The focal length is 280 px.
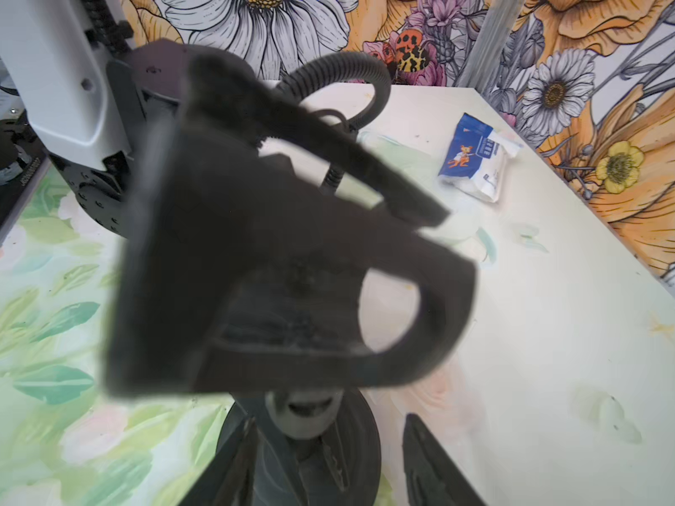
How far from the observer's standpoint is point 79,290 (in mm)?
244

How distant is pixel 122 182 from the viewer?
7.33 inches

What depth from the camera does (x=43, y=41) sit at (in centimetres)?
13.8

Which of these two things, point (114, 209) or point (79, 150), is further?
point (114, 209)

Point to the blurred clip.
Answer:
(283, 262)

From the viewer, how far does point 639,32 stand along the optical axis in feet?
1.261

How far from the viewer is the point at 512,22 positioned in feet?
1.839

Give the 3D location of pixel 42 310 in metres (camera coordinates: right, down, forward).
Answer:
(-0.248, 0.045, 0.229)

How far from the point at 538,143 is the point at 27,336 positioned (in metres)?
0.722

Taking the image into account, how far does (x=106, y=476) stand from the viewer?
173 mm

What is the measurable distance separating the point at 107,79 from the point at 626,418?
444 millimetres

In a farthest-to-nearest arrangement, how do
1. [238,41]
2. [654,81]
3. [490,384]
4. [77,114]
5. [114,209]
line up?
[238,41]
[654,81]
[490,384]
[114,209]
[77,114]

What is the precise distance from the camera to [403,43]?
1.891ft

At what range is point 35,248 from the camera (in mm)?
262

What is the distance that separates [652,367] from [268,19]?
680 millimetres

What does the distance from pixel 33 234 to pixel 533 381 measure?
49.3 centimetres

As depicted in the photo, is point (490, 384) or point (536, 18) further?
point (536, 18)

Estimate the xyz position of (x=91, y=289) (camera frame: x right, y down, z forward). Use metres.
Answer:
(-0.221, 0.030, 0.246)
